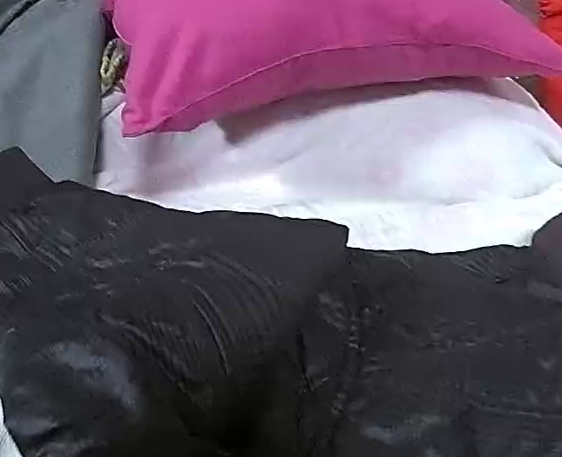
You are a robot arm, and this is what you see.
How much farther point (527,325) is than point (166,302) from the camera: 6.9 cm.
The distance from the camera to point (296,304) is 22.9 cm.
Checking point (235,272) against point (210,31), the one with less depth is point (235,272).
